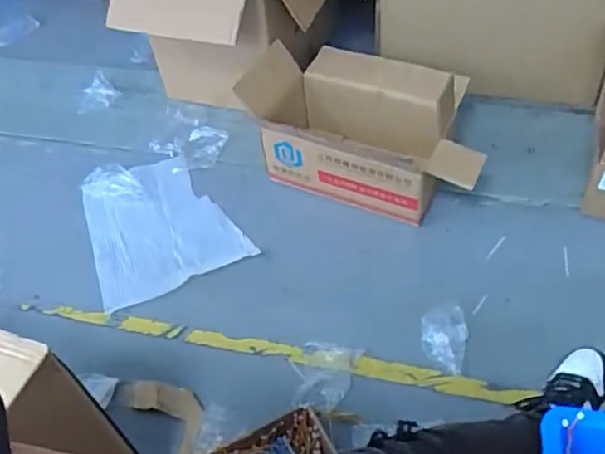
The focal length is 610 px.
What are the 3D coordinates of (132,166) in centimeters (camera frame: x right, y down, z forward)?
(-41.1, -14.7, 147.0)

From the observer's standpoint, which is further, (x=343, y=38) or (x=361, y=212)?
(x=343, y=38)

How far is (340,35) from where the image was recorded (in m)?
1.51

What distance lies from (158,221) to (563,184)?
2.956ft

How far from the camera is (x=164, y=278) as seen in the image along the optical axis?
1.33 metres

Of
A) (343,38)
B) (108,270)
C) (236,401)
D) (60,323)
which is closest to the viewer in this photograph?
(236,401)

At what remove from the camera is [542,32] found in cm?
139.5

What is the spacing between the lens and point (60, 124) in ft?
5.35

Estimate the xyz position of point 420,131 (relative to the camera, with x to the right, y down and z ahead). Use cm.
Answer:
(26.9, -21.9, 137.4)

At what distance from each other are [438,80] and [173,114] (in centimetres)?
71.1

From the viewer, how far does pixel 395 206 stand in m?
1.27

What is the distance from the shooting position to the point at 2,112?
5.729ft

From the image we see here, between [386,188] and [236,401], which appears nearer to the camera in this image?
[236,401]

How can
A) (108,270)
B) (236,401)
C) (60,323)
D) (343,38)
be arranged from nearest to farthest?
(236,401) < (60,323) < (108,270) < (343,38)

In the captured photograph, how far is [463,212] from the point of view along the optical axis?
4.257ft

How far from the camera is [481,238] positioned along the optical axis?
1.24 metres

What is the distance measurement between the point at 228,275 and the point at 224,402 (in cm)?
27.6

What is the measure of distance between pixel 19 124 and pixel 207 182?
0.65m

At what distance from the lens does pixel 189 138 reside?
150.5 centimetres

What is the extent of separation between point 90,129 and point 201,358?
0.75m

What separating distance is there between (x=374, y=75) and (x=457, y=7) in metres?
0.27

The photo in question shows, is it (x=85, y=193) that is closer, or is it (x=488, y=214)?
(x=488, y=214)

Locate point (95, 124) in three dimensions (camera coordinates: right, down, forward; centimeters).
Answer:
(-54.8, -27.1, 160.8)
